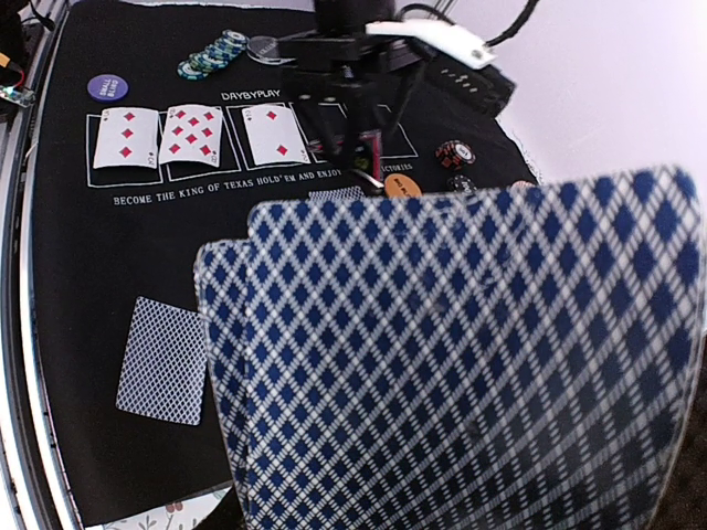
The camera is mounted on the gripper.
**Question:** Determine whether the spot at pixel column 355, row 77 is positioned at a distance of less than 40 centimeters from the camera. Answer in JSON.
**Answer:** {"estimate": true}

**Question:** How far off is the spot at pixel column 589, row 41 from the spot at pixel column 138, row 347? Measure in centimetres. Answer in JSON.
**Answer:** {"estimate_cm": 72.2}

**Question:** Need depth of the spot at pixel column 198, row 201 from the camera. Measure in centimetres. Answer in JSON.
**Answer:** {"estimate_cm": 31.0}

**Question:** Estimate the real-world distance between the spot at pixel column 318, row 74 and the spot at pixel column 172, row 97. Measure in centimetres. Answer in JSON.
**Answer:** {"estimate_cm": 23.1}

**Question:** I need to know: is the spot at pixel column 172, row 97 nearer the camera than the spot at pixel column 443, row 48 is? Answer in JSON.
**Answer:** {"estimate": false}

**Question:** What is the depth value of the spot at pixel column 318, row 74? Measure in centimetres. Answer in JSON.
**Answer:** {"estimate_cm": 21.3}

